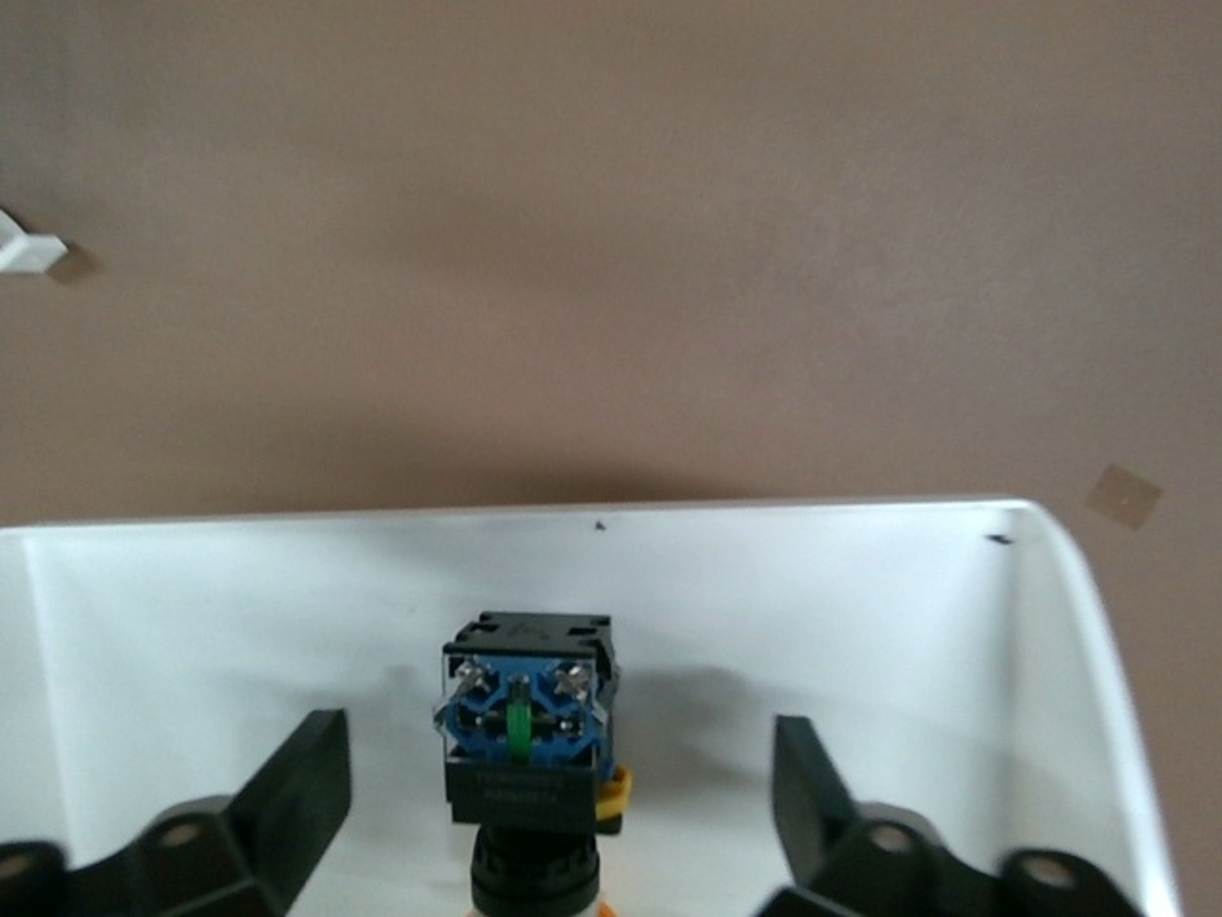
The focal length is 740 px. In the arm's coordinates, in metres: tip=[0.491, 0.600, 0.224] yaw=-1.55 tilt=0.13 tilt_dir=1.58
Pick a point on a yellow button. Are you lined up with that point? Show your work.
Yellow button: pixel (526, 734)
Going straight down, the gripper lands at: (567, 730)
Offset right in the picture ≈ -0.007 m
Offset up in the picture ≈ 0.004 m
Picture right, in the arm's axes = (cos(yaw), sin(yaw)) = (cos(-1.55), sin(-1.55)) = (0.021, -1.000)
Picture up, in the arm's axes = (-sin(yaw), cos(yaw)) = (1.000, 0.021)
Move = offset right × picture right + offset up × picture up = -0.007 × (0.021, -1.000) + 0.004 × (1.000, 0.021) = (0.004, 0.007) m
New position = tip + move = (0.491, 0.600) + (0.004, 0.007) = (0.495, 0.607) m
Length of the move = √(0.004² + 0.007²) = 0.008 m
Lined up (within 0.02 m)? 0.008 < 0.02, so yes
